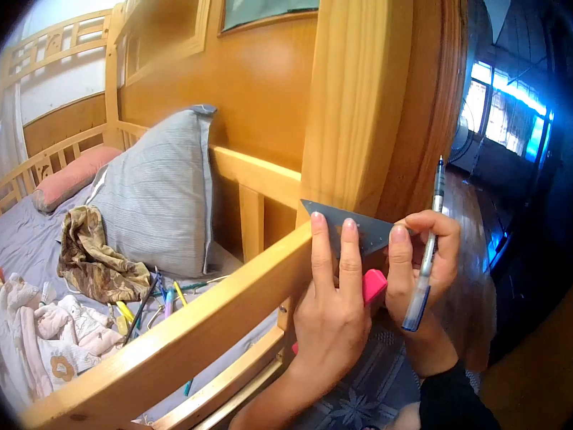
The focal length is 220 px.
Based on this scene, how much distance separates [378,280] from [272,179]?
259 millimetres

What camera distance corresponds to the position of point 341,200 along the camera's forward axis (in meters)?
0.216

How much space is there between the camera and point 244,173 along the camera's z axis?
1.387 ft

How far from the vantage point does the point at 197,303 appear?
0.450 ft

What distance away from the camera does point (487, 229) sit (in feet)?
5.037

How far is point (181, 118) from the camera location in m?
0.430

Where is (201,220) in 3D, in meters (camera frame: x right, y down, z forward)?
(-0.187, 0.012, 0.459)

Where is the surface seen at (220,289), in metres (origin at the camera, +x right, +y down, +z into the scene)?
(-0.048, 0.054, 0.150)

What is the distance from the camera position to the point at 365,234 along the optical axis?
0.199m

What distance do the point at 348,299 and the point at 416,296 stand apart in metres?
0.058

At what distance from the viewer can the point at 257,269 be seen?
0.171 m

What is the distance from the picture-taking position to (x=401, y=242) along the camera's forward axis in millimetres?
169

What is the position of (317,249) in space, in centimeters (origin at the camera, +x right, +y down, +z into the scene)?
(2.8, 3.1, 19.6)

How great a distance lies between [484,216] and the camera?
1747mm
